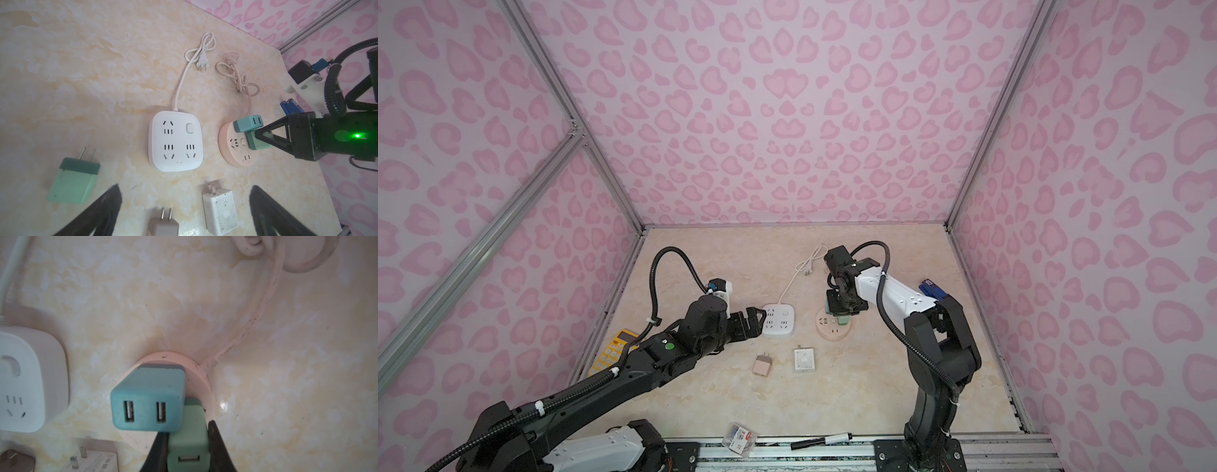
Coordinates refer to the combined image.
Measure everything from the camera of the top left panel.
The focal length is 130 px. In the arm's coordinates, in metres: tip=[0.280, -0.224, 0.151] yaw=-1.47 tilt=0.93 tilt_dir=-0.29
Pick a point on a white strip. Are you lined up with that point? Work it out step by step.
White strip: pixel (175, 141)
Going straight down, the gripper lands at: (141, 182)
Offset right in the image ≈ 0.044 m
Offset up in the image ≈ 0.062 m
Image right, in the arm's axes = (cos(yaw), sin(yaw)) = (cos(-1.47), sin(-1.47)) = (0.101, -0.995)
Image up, in the arm's axes = (-sin(yaw), cos(yaw)) = (0.995, 0.101)
Move = offset right × image right + offset up × image up = 0.044 × (0.101, -0.995) + 0.062 × (0.995, 0.101) = (0.066, -0.038) m
Target = tip + move = (0.280, -0.224) + (0.066, -0.038) = (0.346, -0.262) m
Length of the move = √(0.066² + (-0.038)²) = 0.076 m
Lined up (within 0.02 m)? 0.076 ≥ 0.02, so no
